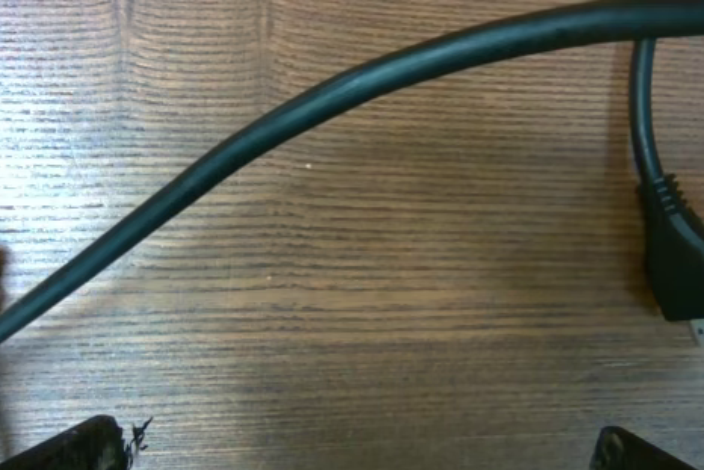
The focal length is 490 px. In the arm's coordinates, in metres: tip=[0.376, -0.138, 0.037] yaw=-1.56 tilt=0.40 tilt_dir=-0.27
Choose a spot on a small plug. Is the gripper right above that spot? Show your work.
Small plug: at (689, 265)
Going straight down, the gripper lands at: (340, 376)
Offset right in the image ≈ 0.097 m
Offset up in the image ≈ 0.034 m
Image right, in the arm's axes = (cos(yaw), sin(yaw)) = (cos(-1.56), sin(-1.56)) = (0.011, -1.000)
Image up, in the arm's axes = (-sin(yaw), cos(yaw)) = (1.000, 0.011)
Move = offset right * image right + offset up * image up = 0.097 * (0.011, -1.000) + 0.034 * (1.000, 0.011) = (0.035, -0.097) m
Goal = tip + move = (0.376, -0.138) + (0.035, -0.097) = (0.411, -0.235) m
Length of the move = sqrt(0.035^2 + (-0.097)^2) = 0.103 m
Lined up (within 0.02 m)? 0.103 >= 0.02, so no
